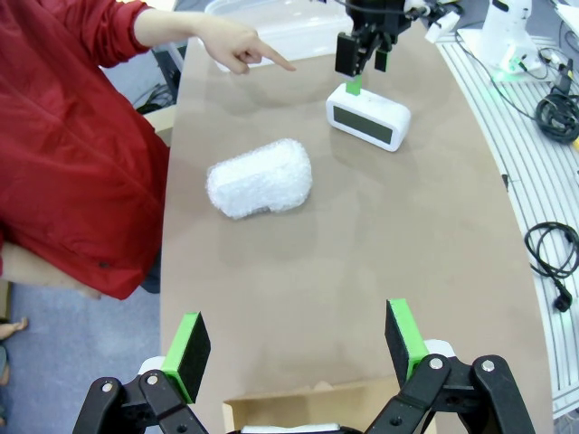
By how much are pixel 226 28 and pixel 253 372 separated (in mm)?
523

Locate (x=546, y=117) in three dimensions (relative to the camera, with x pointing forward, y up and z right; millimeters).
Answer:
(641, 273, 666)

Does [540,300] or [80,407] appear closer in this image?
[540,300]

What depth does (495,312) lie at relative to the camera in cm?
40.8

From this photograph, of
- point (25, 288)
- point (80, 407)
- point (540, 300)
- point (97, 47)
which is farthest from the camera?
point (25, 288)

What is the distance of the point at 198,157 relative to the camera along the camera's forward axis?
596 mm

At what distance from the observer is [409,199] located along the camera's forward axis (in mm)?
498

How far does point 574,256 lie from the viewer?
20.50 inches

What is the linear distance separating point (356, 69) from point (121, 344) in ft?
5.342

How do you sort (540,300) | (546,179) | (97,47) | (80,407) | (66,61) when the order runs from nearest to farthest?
(66,61) < (97,47) < (540,300) < (546,179) < (80,407)

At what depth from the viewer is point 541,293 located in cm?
51.5

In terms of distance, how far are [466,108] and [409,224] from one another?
28.0cm

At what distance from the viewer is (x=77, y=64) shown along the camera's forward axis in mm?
437

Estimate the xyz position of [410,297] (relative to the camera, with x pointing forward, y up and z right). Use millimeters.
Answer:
(442, -108, 170)

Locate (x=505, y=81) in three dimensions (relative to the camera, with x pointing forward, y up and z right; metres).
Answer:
(0.719, 0.392, 0.594)

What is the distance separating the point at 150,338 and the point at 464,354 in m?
1.445

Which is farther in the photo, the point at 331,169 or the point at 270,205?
the point at 331,169

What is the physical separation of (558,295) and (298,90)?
0.687 m

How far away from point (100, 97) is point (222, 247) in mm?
360

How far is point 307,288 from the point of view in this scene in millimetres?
472

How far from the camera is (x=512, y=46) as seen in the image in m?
0.651

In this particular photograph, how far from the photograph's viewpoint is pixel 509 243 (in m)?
0.441

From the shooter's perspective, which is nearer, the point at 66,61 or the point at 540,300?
the point at 66,61
